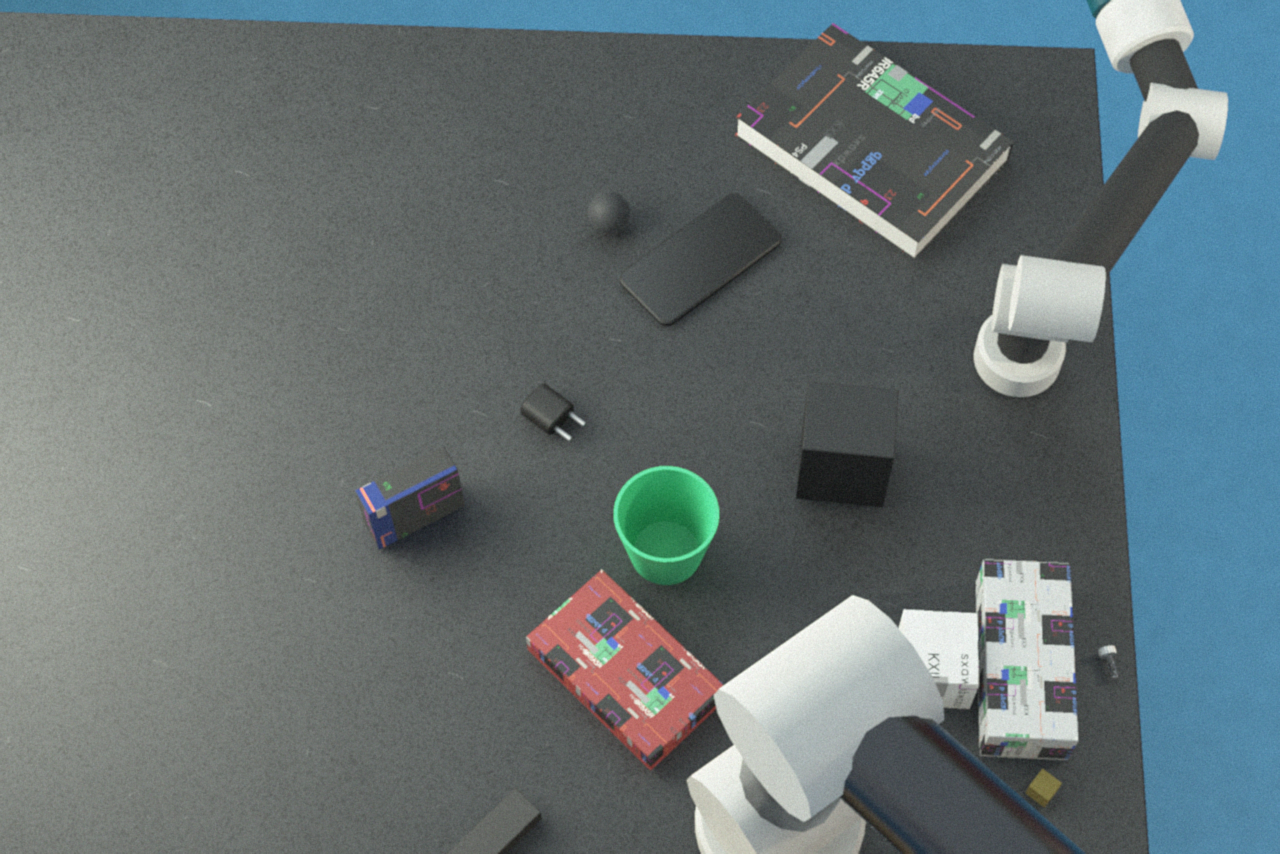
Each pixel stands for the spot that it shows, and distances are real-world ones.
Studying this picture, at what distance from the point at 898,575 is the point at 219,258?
69.4 centimetres

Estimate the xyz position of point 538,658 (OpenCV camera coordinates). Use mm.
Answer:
(-85, 194, 1724)

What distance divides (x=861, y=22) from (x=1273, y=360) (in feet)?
2.43

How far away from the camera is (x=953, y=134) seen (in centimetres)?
193.8

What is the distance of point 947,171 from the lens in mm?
1918

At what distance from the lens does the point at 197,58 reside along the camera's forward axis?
2023 mm

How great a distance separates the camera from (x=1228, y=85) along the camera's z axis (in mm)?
2832

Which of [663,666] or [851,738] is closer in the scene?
[851,738]

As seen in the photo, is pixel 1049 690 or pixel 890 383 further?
pixel 890 383

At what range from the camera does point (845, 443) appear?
1.71 m

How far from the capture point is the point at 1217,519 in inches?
99.55

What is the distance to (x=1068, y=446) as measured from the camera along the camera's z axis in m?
1.82

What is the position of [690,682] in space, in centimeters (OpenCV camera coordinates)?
(4.2, 21.0, 168.7)

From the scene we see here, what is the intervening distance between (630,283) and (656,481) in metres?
0.24

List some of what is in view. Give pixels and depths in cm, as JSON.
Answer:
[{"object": "phone", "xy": [700, 259], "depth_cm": 190.1}]

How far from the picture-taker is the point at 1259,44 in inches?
112.76

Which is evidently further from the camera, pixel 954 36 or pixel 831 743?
pixel 954 36

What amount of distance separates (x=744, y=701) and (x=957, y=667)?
1.319ft
